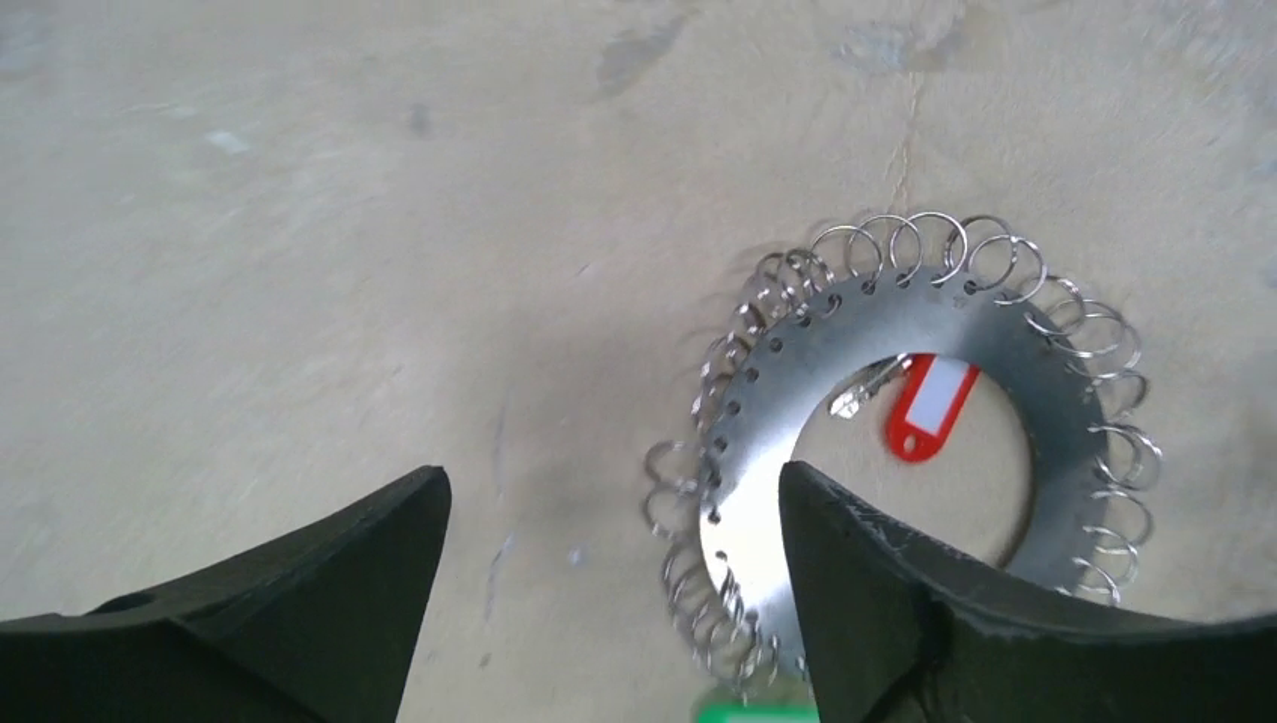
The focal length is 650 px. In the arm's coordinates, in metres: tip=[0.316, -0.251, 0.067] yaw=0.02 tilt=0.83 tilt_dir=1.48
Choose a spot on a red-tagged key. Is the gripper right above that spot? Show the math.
Red-tagged key: pixel (941, 377)
Where the gripper would land: (602, 448)
Gap right in the picture ≈ 0.107 m
Gap up in the picture ≈ 0.022 m
Picture right, in the arm's axes = (cos(yaw), sin(yaw)) = (cos(0.02), sin(0.02)) = (1.000, 0.020)
Picture up, in the arm's axes = (-sin(yaw), cos(yaw)) = (-0.020, 1.000)
Move = gap right * picture right + gap up * picture up = 0.107 * (1.000, 0.020) + 0.022 * (-0.020, 1.000) = (0.107, 0.024) m
Goal = tip + move = (0.316, -0.251) + (0.107, 0.024) = (0.423, -0.227) m
Distance to move = sqrt(0.107^2 + 0.024^2) = 0.110 m
Lined up (within 0.02 m)? 0.110 >= 0.02, so no
